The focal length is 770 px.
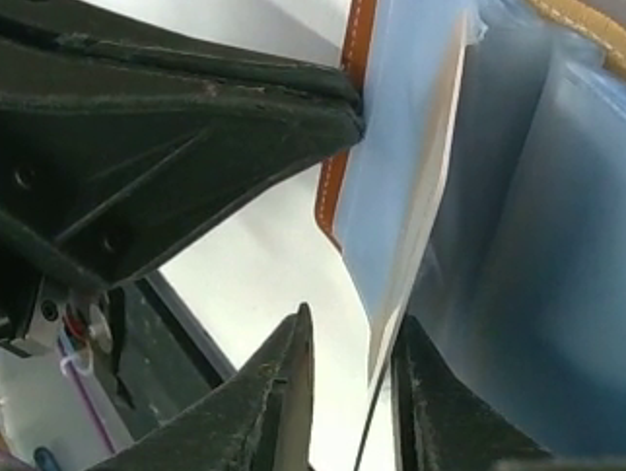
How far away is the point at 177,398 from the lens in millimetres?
395

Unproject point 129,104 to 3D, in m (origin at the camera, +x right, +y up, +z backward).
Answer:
(-0.040, 0.029, -0.171)

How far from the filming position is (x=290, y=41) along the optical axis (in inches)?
8.65

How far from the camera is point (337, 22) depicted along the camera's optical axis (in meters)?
0.199

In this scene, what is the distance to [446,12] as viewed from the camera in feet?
0.488

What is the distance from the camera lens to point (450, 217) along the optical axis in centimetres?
15.5

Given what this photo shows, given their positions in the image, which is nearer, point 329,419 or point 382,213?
point 382,213

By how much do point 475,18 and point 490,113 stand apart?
0.018 meters

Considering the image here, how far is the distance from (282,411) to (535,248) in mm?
67

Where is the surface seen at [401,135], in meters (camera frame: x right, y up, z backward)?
(0.020, 0.023, -0.173)

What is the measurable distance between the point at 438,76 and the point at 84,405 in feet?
1.557

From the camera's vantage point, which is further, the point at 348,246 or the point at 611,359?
the point at 348,246

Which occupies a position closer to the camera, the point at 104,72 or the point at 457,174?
the point at 457,174

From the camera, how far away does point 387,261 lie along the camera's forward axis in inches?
7.11

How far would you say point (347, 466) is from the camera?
0.262 metres

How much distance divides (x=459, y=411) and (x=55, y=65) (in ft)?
0.394

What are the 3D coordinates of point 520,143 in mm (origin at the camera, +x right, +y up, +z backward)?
(39, 18, -142)

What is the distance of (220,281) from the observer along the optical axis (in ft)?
1.015

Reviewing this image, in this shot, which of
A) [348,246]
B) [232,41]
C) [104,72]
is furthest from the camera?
[232,41]

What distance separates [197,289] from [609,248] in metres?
0.231

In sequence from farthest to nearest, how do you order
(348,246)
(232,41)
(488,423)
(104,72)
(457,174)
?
1. (232,41)
2. (348,246)
3. (104,72)
4. (457,174)
5. (488,423)

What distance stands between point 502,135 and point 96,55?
95 mm

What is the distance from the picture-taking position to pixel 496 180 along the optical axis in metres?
0.149
